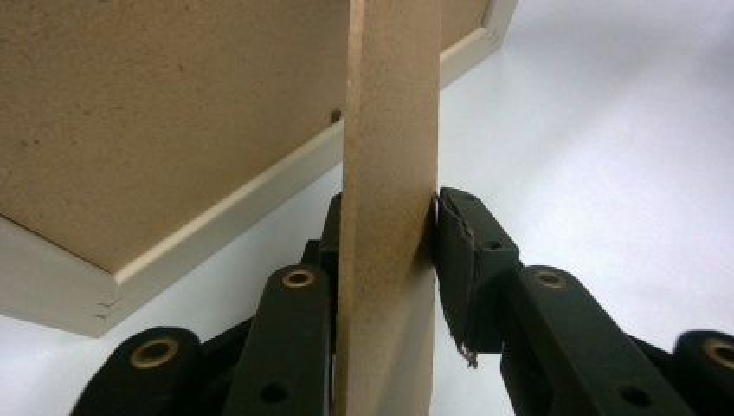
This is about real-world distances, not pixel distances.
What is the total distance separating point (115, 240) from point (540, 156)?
0.626 feet

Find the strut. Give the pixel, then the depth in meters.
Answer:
(390, 174), 0.079 meters

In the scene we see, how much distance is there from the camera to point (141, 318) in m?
0.153

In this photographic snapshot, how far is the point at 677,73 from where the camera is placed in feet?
0.719

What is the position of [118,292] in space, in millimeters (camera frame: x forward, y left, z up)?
(141, 94, -32)

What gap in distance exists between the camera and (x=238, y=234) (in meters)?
0.168

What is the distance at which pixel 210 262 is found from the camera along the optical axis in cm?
16.4

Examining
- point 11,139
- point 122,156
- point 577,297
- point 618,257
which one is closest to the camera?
point 577,297

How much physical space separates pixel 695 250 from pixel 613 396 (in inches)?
6.73

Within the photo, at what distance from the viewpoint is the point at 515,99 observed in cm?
20.8

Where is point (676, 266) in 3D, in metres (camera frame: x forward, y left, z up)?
(0.166, -0.138, -0.026)

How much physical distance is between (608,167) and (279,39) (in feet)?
0.553

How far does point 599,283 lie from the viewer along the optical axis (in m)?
0.162

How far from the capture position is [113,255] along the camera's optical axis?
0.133 meters

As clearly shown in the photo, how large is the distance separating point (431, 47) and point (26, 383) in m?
0.186

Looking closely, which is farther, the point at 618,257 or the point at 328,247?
the point at 618,257

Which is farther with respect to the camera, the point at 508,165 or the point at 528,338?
the point at 508,165

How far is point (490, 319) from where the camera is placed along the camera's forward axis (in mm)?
78
